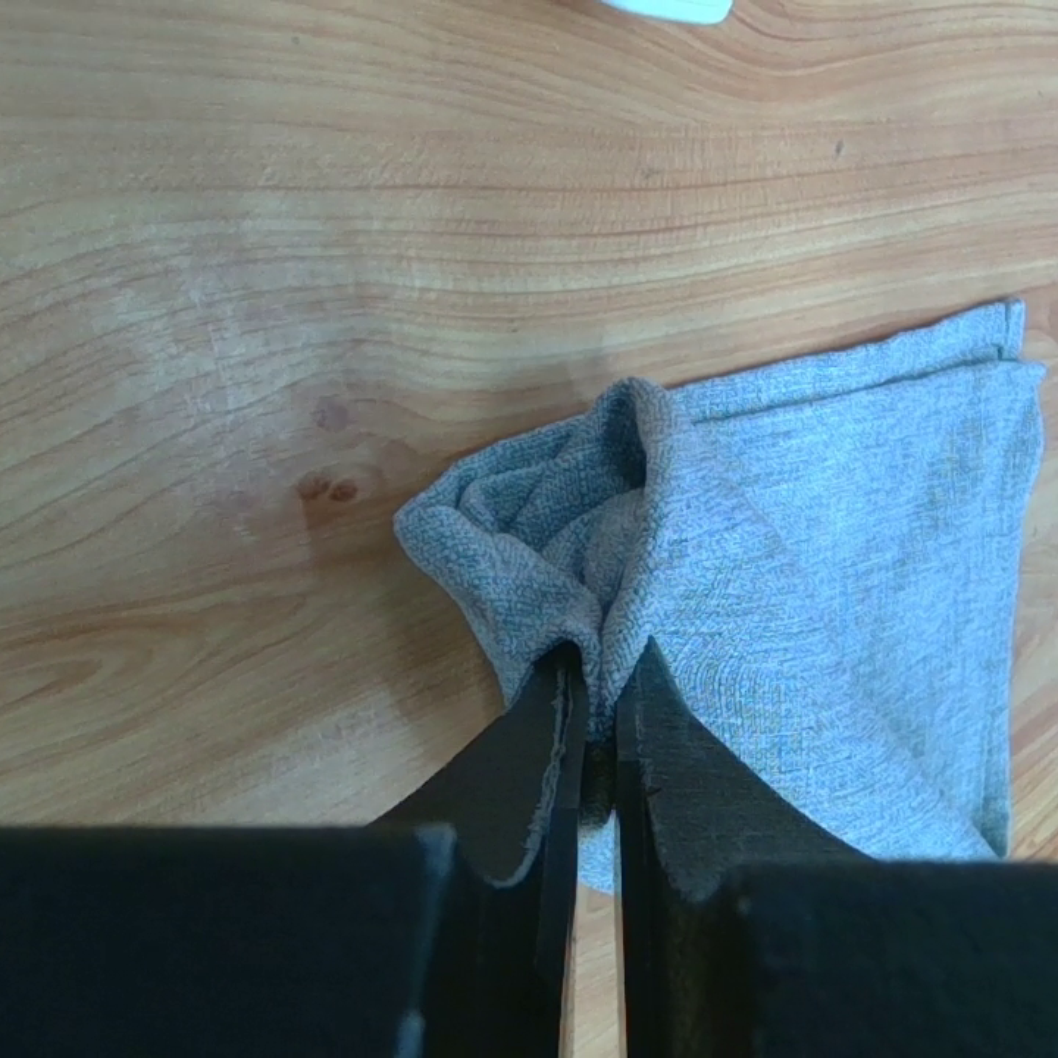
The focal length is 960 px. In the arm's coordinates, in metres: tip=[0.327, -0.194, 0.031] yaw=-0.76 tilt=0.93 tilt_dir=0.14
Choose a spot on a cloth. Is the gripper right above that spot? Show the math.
Cloth: pixel (766, 516)
Spot straight below the gripper: (516, 626)
Gap right in the image ≈ 0.058 m
Gap up in the image ≈ 0.014 m
Image right, in the arm's axes = (cos(yaw), sin(yaw)) = (cos(-0.76), sin(-0.76)) = (0.725, -0.689)
Image up, in the arm's axes = (-sin(yaw), cos(yaw)) = (0.689, 0.725)
Move = gap right * image right + gap up * image up = 0.058 * (0.725, -0.689) + 0.014 * (0.689, 0.725) = (0.052, -0.030) m
New position = tip + move = (0.327, -0.194) + (0.052, -0.030) = (0.379, -0.224) m
Length of the move = sqrt(0.052^2 + (-0.030)^2) = 0.060 m
Lined up (within 0.02 m)? 0.060 >= 0.02, so no
